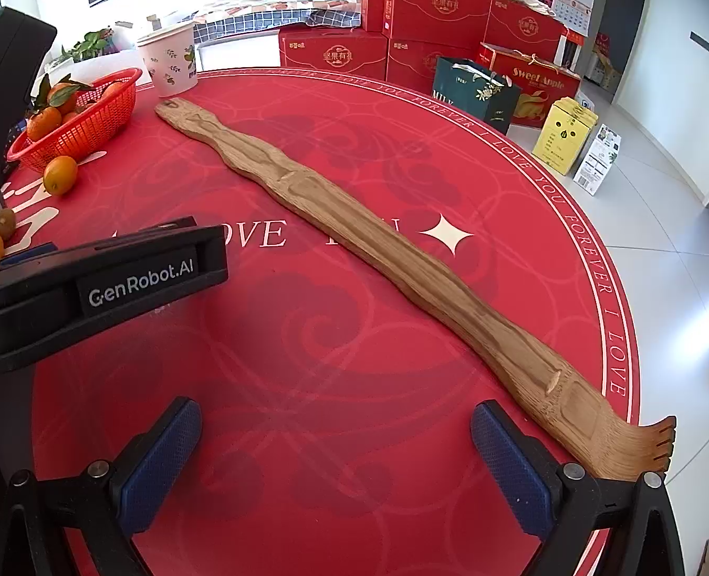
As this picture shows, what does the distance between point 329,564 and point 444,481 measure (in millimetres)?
50

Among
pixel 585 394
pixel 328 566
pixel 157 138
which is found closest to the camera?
pixel 328 566

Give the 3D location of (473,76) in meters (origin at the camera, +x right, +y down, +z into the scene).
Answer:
(0.401, -0.701, 0.853)

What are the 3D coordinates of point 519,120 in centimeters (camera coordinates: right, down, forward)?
(72.4, -73.6, 114.8)

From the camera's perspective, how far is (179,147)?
0.21 metres

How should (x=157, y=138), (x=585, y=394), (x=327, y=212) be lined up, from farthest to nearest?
(x=157, y=138), (x=327, y=212), (x=585, y=394)

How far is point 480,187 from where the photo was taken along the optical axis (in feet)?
0.63

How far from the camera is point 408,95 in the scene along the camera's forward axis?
0.27 meters

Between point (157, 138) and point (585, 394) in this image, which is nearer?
point (585, 394)

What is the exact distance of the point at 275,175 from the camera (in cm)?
17.2

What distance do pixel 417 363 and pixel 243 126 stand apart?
8.56 inches

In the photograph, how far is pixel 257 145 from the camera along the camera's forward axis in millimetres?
191

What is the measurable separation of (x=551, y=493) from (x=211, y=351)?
0.13m

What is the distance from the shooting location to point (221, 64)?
115.4 cm

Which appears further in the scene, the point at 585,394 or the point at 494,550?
the point at 585,394

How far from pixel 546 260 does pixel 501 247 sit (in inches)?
1.16

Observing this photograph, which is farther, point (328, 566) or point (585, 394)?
point (585, 394)

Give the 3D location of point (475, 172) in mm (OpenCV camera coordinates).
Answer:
(82, -79, 200)

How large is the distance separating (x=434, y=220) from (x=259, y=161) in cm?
10.8

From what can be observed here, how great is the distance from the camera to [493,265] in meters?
0.15

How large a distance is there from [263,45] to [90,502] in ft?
5.21

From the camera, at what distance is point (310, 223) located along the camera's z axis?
0.16m

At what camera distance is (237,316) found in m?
0.13
